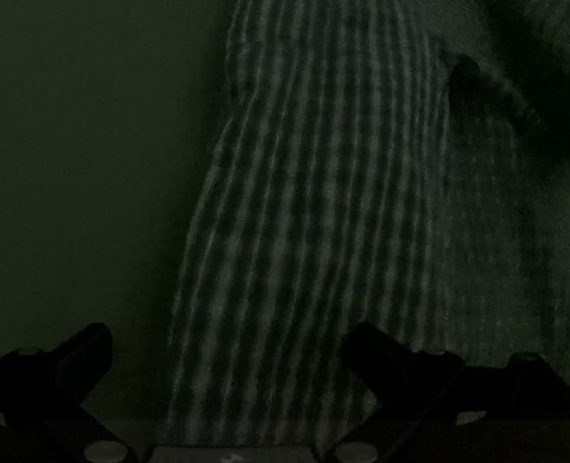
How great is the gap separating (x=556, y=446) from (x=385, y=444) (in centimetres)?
3.2

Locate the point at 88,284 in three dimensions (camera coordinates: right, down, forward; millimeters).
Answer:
(-80, 22, 161)

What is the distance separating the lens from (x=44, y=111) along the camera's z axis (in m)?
0.17

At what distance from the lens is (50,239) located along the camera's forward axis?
0.16 meters

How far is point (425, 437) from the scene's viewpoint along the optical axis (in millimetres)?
65

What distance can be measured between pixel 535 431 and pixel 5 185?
0.20 meters

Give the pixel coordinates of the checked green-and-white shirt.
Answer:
[345,186]

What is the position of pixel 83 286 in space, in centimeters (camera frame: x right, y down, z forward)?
(-8.2, 2.3, 16.0)

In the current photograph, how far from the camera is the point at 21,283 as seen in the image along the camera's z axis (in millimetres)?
150

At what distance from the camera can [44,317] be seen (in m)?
0.15

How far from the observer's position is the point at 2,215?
15.2 cm

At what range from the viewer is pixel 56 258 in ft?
0.52

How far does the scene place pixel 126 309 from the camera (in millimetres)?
164
